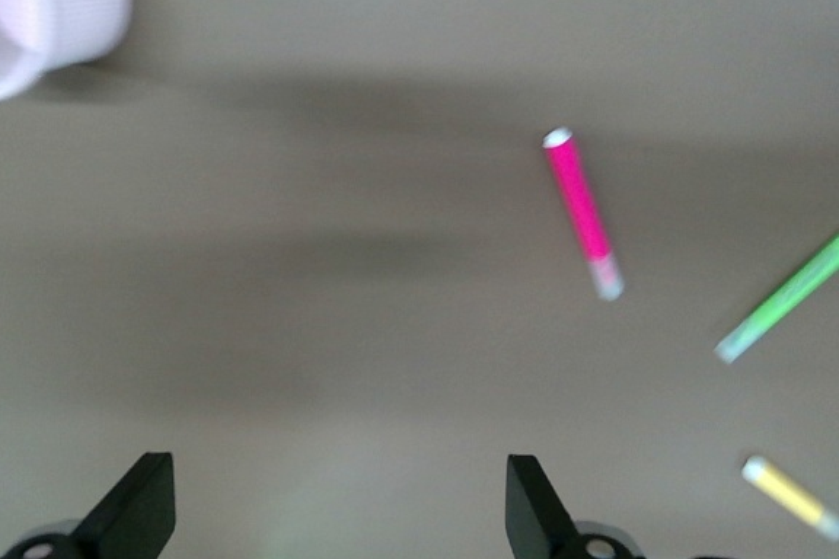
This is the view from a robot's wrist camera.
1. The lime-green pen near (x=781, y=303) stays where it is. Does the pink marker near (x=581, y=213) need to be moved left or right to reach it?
right
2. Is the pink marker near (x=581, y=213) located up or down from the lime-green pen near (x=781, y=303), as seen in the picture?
up
